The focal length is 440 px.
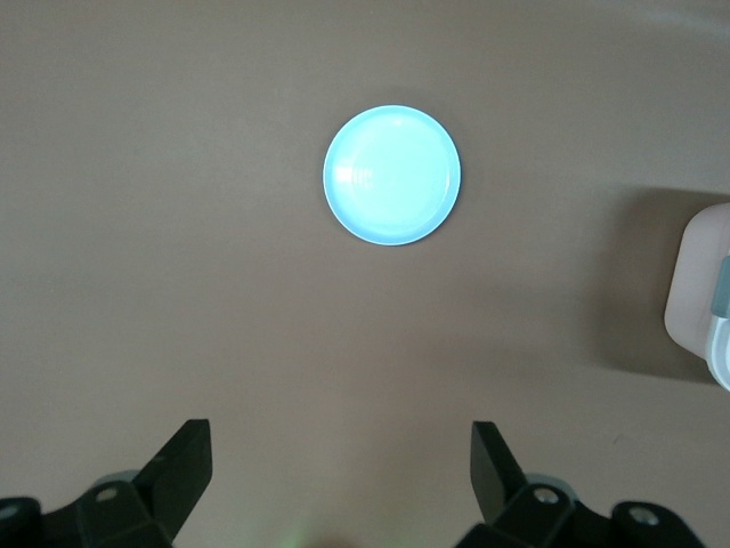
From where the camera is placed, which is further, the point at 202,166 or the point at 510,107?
the point at 202,166

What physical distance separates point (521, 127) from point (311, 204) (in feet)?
1.00

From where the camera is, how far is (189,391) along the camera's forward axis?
686 millimetres

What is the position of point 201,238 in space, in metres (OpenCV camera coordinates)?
(-0.247, -0.060, 0.651)

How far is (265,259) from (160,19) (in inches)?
14.32

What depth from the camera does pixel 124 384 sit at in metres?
0.69

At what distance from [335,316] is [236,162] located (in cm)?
26.3

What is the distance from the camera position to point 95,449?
2.345ft

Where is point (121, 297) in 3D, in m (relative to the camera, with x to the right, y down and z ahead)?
(-0.379, 0.028, 0.674)

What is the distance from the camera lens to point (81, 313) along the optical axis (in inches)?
26.89

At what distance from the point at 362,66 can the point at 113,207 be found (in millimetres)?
418

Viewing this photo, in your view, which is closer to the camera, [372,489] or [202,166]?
[202,166]

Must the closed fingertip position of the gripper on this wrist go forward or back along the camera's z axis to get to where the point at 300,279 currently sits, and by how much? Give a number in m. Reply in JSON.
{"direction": "forward", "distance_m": 0.483}

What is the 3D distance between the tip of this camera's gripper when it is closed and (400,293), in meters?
0.48

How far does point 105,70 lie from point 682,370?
36.48 inches

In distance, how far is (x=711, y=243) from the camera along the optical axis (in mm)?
513

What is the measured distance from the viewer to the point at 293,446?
685 millimetres

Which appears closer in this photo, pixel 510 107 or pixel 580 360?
pixel 510 107

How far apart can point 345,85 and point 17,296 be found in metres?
0.60

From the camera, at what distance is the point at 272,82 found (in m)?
0.61

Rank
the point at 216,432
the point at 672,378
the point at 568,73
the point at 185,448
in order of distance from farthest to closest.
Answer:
the point at 216,432
the point at 672,378
the point at 568,73
the point at 185,448

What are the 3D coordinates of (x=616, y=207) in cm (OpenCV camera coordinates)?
(33.7, -9.7, 59.7)

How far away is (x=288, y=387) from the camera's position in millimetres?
672

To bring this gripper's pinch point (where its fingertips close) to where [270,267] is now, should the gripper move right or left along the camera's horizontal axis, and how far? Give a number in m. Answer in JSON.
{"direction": "left", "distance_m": 0.133}

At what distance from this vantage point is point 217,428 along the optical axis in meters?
0.69

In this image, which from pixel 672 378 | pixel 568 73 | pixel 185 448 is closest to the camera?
pixel 185 448

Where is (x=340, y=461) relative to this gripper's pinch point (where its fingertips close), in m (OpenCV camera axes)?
(-0.033, 0.220, 0.518)
